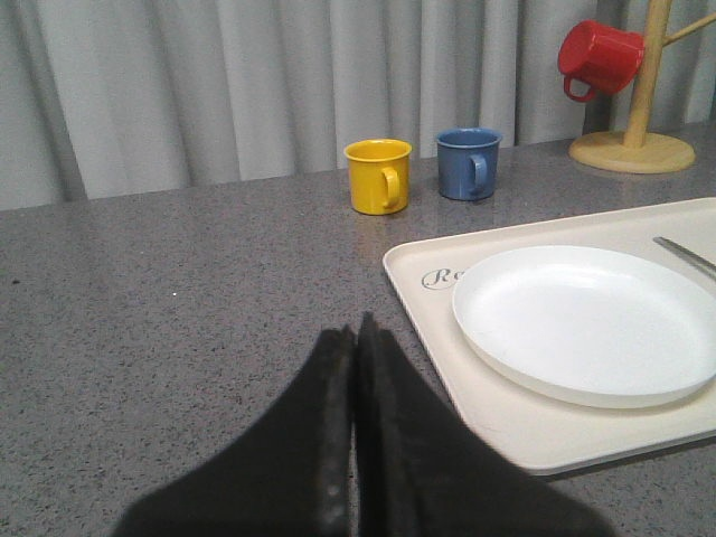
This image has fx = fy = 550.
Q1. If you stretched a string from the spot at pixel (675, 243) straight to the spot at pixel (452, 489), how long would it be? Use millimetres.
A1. 545 mm or so.

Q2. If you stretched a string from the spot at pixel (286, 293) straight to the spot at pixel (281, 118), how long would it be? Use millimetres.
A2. 341 mm or so.

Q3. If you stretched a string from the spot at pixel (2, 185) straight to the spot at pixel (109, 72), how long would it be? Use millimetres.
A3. 203 mm or so.

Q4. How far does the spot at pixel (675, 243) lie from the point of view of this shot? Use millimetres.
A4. About 525 mm.

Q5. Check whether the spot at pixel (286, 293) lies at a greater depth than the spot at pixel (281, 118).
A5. No

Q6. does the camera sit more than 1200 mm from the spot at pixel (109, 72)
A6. No

